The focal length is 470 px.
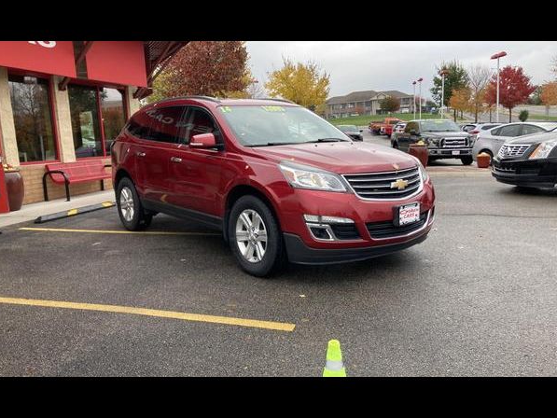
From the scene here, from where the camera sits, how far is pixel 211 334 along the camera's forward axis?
3594mm

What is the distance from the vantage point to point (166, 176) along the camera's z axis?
6.13 m

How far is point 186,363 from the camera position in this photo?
10.4ft

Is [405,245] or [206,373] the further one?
[405,245]

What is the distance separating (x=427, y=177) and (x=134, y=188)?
4.15 meters

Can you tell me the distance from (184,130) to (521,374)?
180 inches

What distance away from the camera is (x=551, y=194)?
9341 mm

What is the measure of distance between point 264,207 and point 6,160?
7.94m

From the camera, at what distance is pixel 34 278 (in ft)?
17.1

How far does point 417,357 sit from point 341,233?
1460 millimetres

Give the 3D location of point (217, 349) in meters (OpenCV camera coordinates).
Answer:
(-0.43, 0.99, 3.34)

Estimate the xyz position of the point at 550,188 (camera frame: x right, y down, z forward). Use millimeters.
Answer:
(5807, -427, 10065)

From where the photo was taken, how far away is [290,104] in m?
6.37

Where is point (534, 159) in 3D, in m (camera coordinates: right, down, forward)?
(4.82, -0.94, 8.91)

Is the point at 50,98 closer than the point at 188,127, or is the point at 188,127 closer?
the point at 188,127

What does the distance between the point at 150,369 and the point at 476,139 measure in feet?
52.2

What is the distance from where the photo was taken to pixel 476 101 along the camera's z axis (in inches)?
2238

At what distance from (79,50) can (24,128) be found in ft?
7.72

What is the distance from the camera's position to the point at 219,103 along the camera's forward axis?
5.75 metres

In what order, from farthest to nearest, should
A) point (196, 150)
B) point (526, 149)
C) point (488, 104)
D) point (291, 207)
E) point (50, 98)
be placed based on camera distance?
point (488, 104), point (50, 98), point (526, 149), point (196, 150), point (291, 207)

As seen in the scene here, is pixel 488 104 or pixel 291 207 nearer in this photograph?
pixel 291 207

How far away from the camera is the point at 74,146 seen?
12331 mm

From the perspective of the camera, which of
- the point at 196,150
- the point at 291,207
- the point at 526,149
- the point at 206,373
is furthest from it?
the point at 526,149
